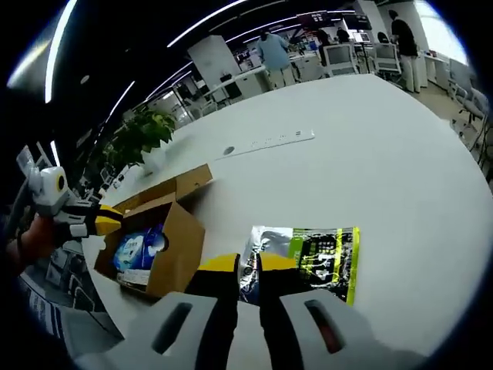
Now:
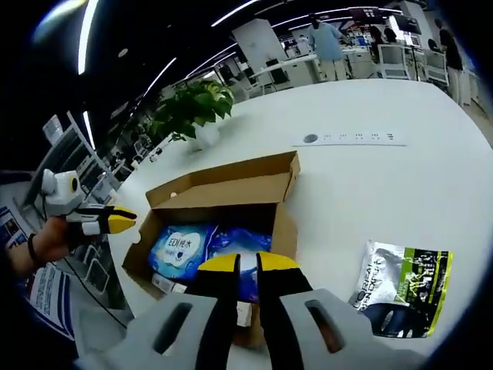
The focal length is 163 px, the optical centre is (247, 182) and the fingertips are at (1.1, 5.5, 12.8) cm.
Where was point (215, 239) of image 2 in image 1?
[150, 236]
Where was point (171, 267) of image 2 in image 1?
[127, 264]
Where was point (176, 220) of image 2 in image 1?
[129, 230]
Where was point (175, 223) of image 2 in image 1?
[128, 232]
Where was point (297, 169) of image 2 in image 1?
[208, 178]
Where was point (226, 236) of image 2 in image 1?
[155, 233]
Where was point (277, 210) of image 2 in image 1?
[171, 209]
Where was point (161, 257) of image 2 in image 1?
[121, 259]
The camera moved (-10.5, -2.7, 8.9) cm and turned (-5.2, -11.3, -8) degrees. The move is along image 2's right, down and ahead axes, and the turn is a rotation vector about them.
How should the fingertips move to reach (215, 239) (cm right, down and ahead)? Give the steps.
Match in image 1: (150, 236)
Lens distortion: too large to triangulate
Estimated depth ≈ 22.5 cm
Right of the camera ≈ -4.6 cm
Down from the camera ≈ 8.4 cm
Offset = (right, down, depth) - fingertips = (-4.6, 8.4, 22.5) - (1.1, 5.5, 12.8) = (-5.7, 2.9, 9.7) cm
Between the fingers? no
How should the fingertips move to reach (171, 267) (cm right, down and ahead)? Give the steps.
Match in image 1: (127, 264)
Lens distortion: too large to triangulate
Estimated depth ≈ 23.4 cm
Right of the camera ≈ -13.3 cm
Down from the camera ≈ 15.0 cm
Offset = (right, down, depth) - fingertips = (-13.3, 15.0, 23.4) - (1.1, 5.5, 12.8) = (-14.4, 9.5, 10.6) cm
Between the fingers? no
